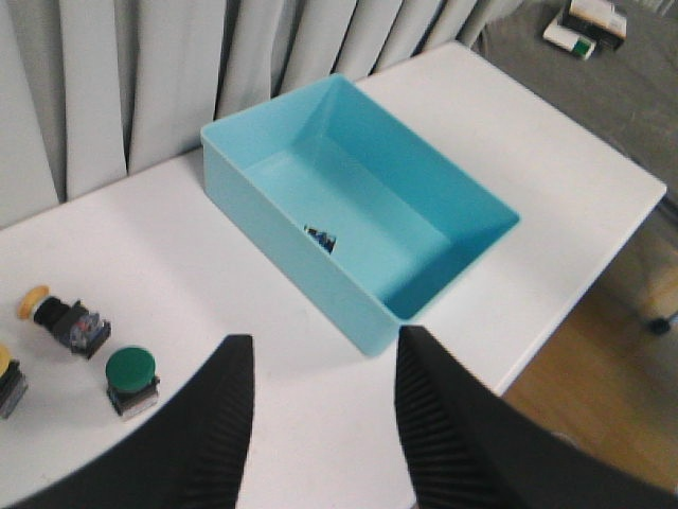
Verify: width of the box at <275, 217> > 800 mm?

nope

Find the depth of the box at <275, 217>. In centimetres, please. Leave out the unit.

55.4

